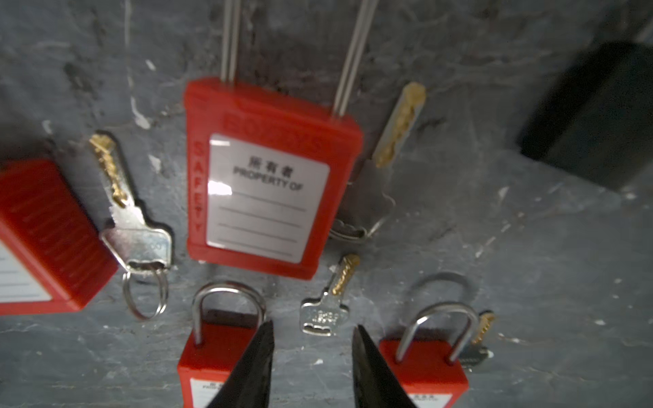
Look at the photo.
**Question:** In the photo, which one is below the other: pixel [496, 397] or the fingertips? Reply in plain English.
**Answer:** Pixel [496, 397] appears below the fingertips in the photo.

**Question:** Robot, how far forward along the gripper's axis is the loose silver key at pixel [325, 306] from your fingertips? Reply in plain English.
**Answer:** Around 1.5 centimeters forward.

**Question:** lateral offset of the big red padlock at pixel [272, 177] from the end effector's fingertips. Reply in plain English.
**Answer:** Best guess: 0.8 centimeters left.

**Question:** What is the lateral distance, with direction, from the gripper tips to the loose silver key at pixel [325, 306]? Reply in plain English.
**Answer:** Probably 0.8 centimeters right.

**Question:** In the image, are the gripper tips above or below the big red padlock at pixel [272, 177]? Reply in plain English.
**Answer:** The gripper tips appear below the big red padlock at pixel [272, 177] in the image.

